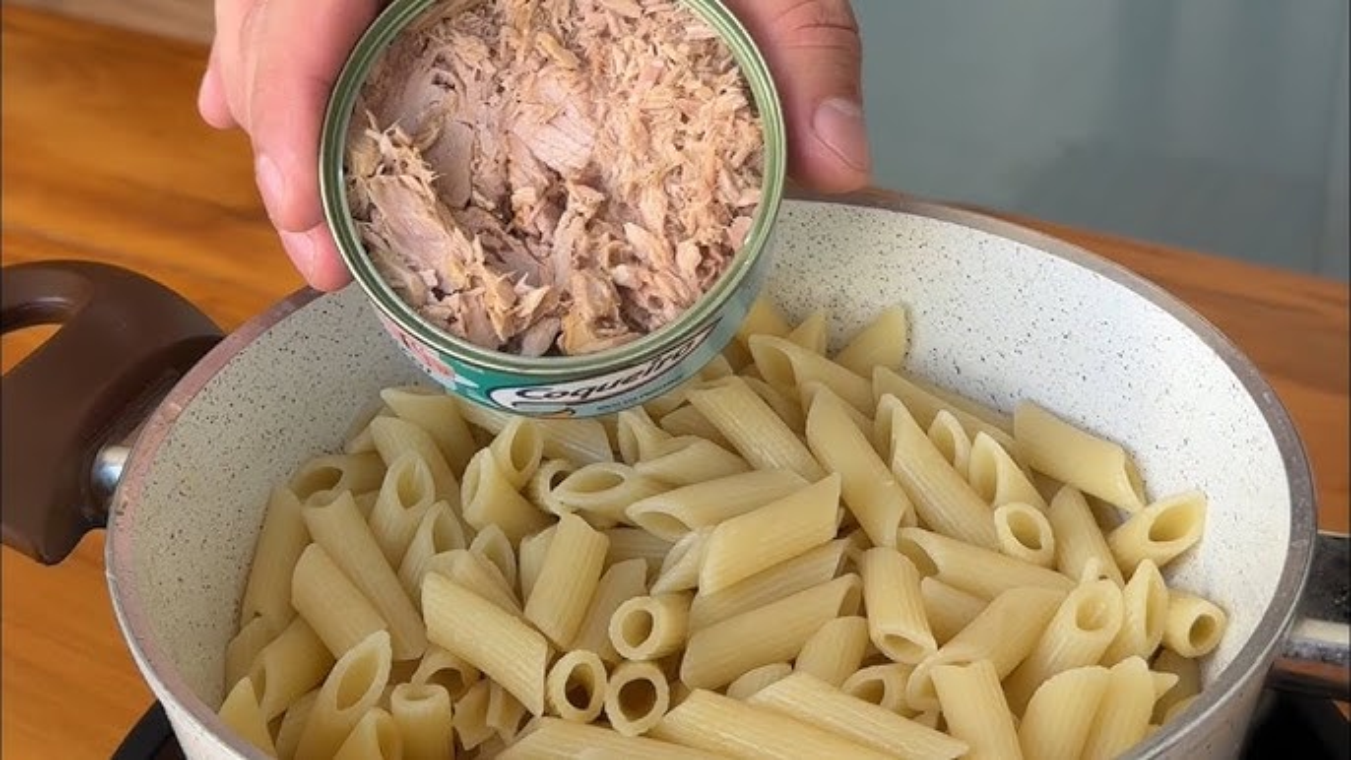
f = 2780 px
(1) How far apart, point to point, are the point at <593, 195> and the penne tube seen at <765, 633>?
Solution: Approx. 10.6 centimetres
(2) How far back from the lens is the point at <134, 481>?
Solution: Approx. 62.8 centimetres
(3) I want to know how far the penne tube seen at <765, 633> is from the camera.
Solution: Approx. 63.2 centimetres
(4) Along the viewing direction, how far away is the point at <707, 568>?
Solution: Approx. 63.6 centimetres
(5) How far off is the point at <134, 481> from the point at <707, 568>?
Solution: Approx. 13.1 centimetres
